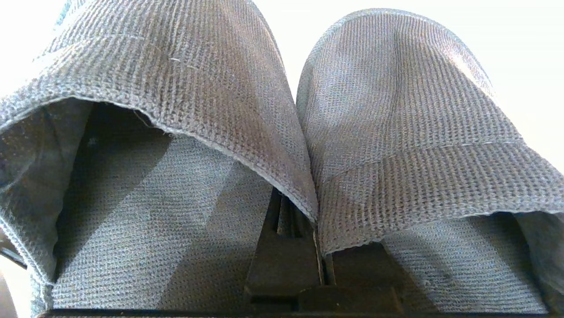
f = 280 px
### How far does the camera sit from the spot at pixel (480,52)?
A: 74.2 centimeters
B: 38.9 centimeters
B

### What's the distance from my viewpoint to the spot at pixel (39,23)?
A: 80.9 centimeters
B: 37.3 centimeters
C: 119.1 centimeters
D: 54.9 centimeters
B

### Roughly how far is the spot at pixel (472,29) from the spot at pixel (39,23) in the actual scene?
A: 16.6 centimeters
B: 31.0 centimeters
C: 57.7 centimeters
C

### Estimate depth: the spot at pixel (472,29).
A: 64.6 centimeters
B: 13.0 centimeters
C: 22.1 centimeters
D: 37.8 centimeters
D

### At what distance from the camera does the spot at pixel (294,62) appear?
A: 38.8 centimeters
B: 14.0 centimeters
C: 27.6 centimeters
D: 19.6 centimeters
A

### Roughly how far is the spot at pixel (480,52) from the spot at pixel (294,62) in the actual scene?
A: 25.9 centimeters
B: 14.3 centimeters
A

